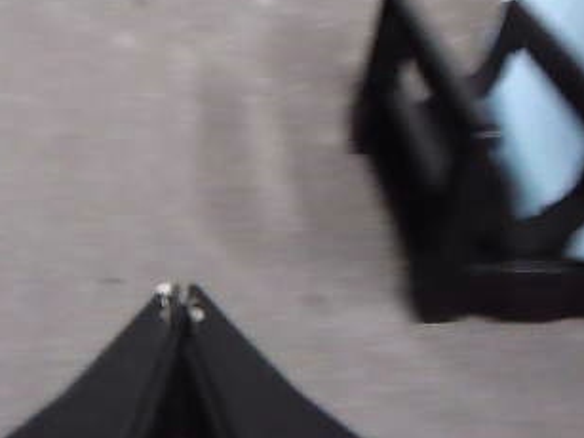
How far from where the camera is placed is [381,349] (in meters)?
0.306

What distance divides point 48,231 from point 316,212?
0.110 m

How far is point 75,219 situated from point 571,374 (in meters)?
0.185

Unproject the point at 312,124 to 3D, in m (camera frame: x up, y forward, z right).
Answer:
(0.045, 0.417, 0.010)

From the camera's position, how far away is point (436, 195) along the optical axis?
12.20 inches

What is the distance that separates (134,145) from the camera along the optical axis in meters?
0.377

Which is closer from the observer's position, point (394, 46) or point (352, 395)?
point (352, 395)

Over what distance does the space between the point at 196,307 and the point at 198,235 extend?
0.215 meters

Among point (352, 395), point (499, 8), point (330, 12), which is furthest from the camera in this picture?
point (499, 8)

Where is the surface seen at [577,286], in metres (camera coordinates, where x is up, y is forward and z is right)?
(-0.023, 0.328, 0.100)

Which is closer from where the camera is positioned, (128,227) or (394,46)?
(128,227)

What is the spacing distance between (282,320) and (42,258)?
90mm

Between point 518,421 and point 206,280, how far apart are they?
0.367ft

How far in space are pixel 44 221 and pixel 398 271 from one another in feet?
0.450

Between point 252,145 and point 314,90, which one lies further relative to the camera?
point 314,90

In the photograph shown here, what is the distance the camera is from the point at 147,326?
11.5cm

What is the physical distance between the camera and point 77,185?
34.8 cm

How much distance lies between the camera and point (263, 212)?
1.166 feet

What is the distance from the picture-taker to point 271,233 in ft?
1.132

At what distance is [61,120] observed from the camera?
0.383 m

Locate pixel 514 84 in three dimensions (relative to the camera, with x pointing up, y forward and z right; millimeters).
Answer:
(59, 392, 97)

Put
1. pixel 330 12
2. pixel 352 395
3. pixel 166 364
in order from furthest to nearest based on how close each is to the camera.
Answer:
pixel 330 12 > pixel 352 395 > pixel 166 364

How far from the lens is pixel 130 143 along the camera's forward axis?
0.378 meters
